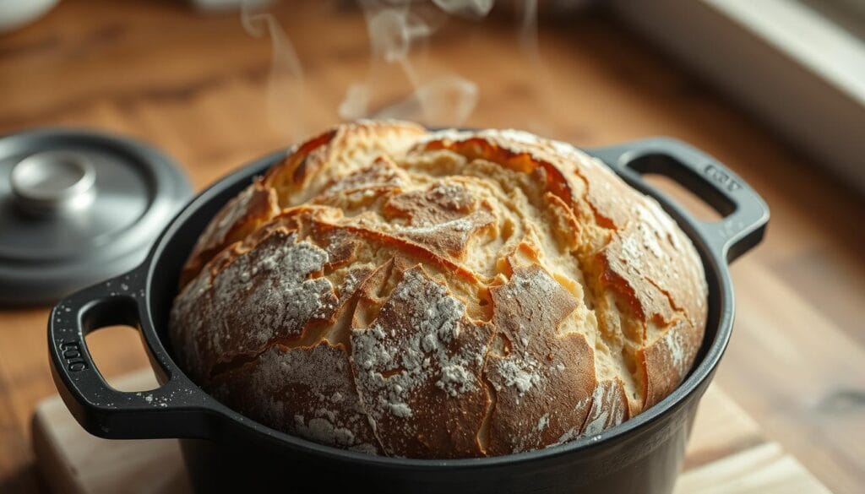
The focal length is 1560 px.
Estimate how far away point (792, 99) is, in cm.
93.4
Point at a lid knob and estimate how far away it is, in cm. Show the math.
Position in the image: (52, 182)
Opposite edges: (11, 185), (95, 179)
Size in the image = √((95 - 11)² + (185 - 179)²) = 84 px
Real size ≈ 4.6 cm
Distance = focal length · real size / size in the image = 1560 · 4.6 / 84 = 85.4 cm
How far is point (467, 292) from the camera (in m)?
0.574
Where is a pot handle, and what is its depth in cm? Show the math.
Position in the image: (700, 184)
Opposite edges: (588, 149), (763, 233)
Size in the image = √((763 - 588)² + (233 - 149)²) = 194 px
Real size ≈ 8.4 cm
Distance = focal length · real size / size in the image = 1560 · 8.4 / 194 = 67.5 cm
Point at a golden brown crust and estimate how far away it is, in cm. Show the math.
Position in the image: (442, 295)
Opposite edges: (178, 295), (706, 295)
Size in the image = 706 - 178 = 528 px
Real size ≈ 19.8 cm
Distance = focal length · real size / size in the image = 1560 · 19.8 / 528 = 58.5 cm
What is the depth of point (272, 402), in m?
0.569
